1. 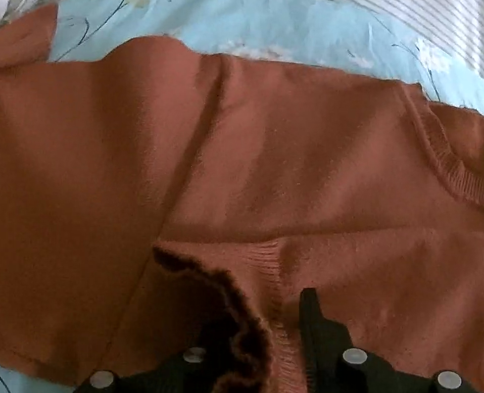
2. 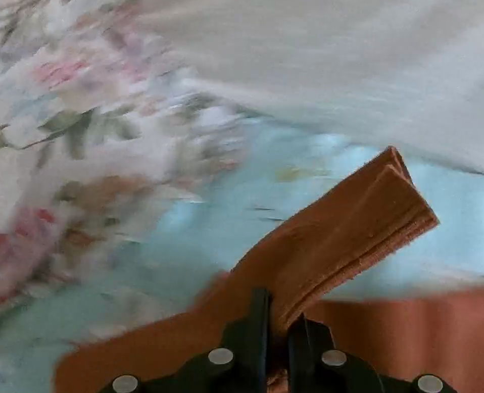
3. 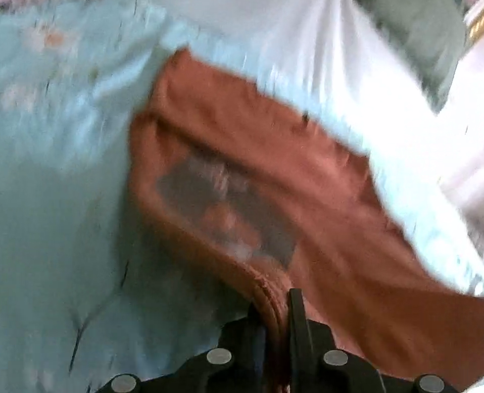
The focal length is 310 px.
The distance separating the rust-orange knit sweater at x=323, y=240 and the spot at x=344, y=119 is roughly 0.557 m.
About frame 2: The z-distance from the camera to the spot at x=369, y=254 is 0.092 m.
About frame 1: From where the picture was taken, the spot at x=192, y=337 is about 0.106 m away.
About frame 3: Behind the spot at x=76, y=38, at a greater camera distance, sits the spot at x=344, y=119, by 0.456 m.
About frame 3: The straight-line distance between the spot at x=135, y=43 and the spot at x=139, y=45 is 0.007 m.
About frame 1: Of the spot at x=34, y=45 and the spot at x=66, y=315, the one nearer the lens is the spot at x=66, y=315.
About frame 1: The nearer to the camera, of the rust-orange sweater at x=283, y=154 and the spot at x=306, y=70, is the rust-orange sweater at x=283, y=154.
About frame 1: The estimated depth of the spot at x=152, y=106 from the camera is 0.152 m.
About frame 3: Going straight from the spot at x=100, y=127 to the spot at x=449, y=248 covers 0.790 m.
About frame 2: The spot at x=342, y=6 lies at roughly 0.250 m from the camera.
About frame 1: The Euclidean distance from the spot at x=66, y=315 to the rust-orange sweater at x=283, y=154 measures 0.132 m.
